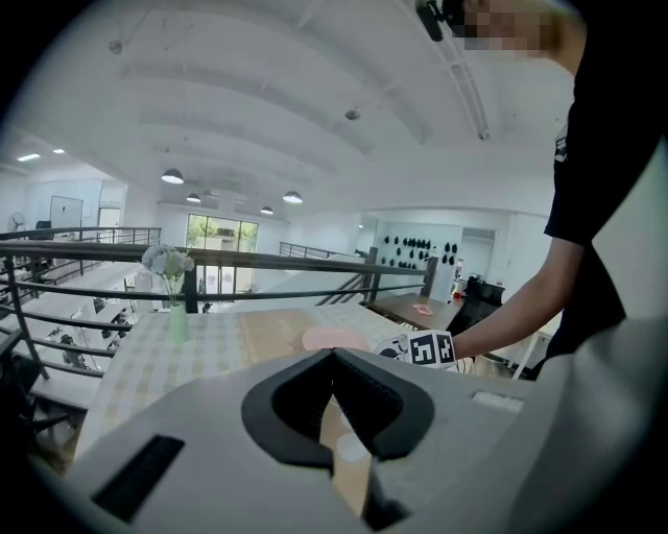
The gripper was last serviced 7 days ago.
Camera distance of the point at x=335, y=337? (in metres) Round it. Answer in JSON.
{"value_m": 0.6}
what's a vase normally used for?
It's for holding cut flowers, usually in water.
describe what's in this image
A wrist or gripper camera view of a table with a checked cloth and a vase of flowers beside a dark railing, with a person in black on the right, in a bright white hall.
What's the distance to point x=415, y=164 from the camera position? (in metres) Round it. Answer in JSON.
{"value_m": 2.6}
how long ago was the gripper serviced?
It was serviced 7 days ago.
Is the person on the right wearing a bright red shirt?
No, the shirt is black.
